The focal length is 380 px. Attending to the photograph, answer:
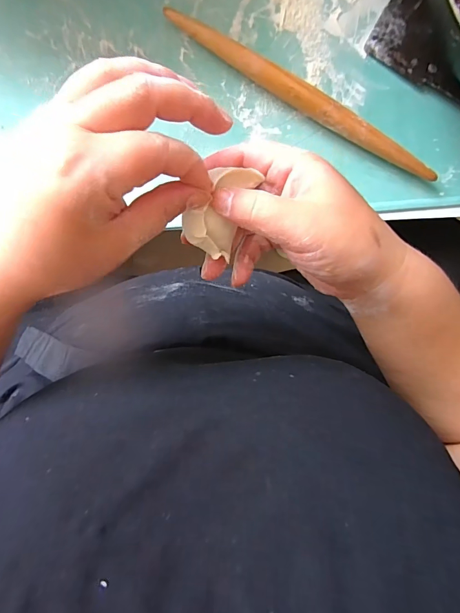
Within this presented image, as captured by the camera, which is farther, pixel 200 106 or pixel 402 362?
pixel 402 362

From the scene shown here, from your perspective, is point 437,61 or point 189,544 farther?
point 437,61

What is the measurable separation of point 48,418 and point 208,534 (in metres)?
0.099

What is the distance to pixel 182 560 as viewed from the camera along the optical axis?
166mm

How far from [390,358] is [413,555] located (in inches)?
5.07

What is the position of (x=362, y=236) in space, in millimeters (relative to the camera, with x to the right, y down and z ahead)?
(67, -36, 189)

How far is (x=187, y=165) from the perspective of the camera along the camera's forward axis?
0.171 meters

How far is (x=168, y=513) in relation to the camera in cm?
17.6

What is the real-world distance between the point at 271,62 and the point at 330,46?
8.3 centimetres

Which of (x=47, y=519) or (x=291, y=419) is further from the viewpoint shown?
(x=291, y=419)

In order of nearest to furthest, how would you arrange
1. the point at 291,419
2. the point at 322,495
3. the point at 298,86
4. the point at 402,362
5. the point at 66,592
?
1. the point at 66,592
2. the point at 322,495
3. the point at 291,419
4. the point at 402,362
5. the point at 298,86

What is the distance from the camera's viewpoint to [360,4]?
393 millimetres

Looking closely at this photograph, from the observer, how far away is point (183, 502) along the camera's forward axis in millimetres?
179

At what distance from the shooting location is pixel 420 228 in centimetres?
57.6

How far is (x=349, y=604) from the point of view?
15.1 centimetres

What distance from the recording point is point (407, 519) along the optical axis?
16.9cm

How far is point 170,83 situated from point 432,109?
1.251 feet

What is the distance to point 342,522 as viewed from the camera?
16.8 cm

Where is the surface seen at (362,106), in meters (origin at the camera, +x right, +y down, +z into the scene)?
(0.147, -0.223, 0.406)

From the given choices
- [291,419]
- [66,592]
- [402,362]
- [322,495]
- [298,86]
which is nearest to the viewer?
[66,592]

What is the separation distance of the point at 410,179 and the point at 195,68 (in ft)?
0.872

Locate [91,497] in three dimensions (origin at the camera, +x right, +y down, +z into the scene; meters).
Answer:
(-0.061, 0.083, 0.173)

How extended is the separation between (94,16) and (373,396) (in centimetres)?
42.8
